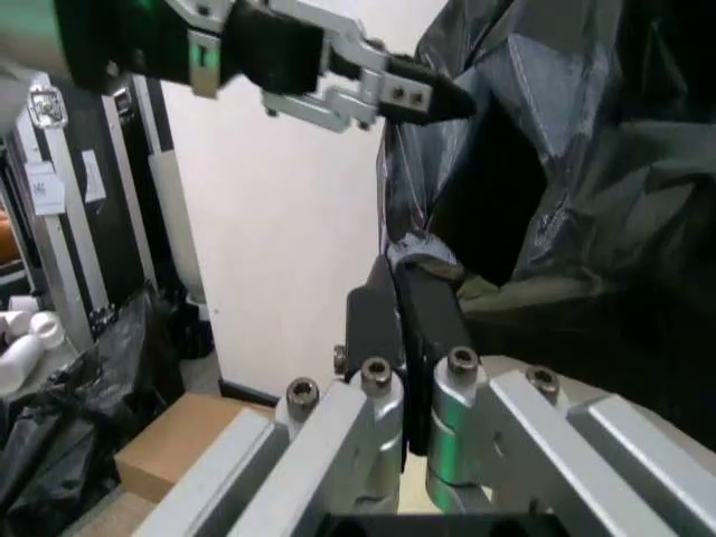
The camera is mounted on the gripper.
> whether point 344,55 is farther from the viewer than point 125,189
no
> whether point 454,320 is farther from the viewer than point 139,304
no
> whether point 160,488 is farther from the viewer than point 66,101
no
